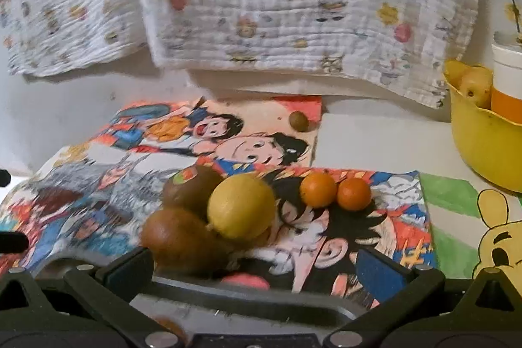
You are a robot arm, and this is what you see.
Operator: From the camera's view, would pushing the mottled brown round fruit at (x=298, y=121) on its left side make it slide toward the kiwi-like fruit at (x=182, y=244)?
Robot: no
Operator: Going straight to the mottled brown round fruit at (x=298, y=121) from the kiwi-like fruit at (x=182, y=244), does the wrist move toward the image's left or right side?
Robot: right
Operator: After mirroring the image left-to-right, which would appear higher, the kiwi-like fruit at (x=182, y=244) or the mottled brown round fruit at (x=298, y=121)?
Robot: the mottled brown round fruit
